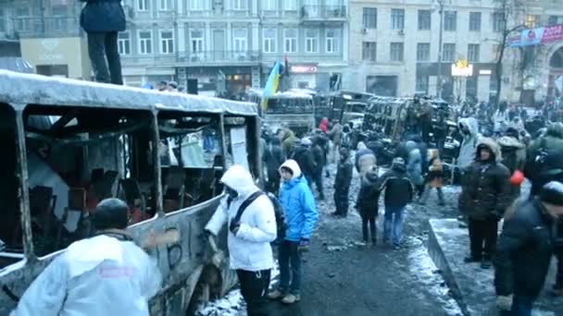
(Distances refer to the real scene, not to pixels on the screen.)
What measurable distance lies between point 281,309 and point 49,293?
4042 mm

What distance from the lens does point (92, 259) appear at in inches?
109

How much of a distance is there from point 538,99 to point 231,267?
49523mm

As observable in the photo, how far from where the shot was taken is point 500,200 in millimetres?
6512

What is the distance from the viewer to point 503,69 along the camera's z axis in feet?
160

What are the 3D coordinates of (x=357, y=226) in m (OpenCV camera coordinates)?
(1.55, 1.40, 10.62)

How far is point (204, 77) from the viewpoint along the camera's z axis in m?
42.2

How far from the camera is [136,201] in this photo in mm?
5312

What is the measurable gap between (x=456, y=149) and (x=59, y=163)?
12111mm

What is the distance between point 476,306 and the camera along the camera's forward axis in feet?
18.9

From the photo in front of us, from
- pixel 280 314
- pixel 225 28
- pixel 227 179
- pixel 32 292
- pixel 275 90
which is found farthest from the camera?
pixel 225 28

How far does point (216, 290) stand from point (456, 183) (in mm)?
10175

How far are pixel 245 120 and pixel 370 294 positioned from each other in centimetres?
287

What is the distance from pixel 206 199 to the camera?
6.45 m

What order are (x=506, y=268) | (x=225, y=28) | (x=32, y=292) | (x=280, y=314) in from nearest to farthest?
(x=32, y=292) < (x=506, y=268) < (x=280, y=314) < (x=225, y=28)

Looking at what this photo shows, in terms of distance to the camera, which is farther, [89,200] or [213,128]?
[213,128]

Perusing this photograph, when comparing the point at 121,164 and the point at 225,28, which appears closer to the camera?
the point at 121,164

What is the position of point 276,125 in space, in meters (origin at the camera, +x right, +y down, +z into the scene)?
(-0.21, -1.36, 21.67)

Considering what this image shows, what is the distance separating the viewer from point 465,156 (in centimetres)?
1289

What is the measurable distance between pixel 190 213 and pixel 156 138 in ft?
3.46

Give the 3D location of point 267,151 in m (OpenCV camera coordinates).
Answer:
(-0.33, -0.14, 11.96)

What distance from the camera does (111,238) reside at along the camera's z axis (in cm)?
291

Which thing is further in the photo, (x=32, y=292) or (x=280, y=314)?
(x=280, y=314)
